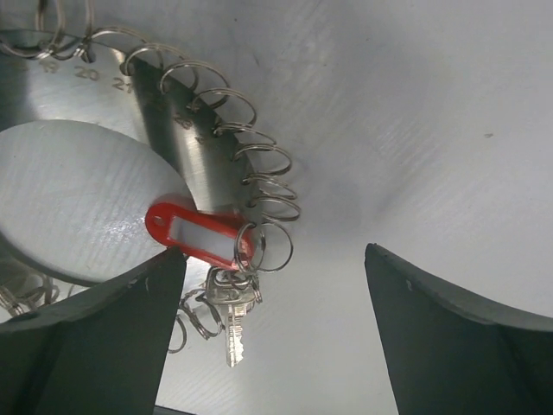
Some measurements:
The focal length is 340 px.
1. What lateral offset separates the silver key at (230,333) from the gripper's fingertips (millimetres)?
24 millimetres to the left
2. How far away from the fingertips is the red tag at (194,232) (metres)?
0.035 metres
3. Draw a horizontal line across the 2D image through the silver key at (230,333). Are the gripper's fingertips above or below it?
above
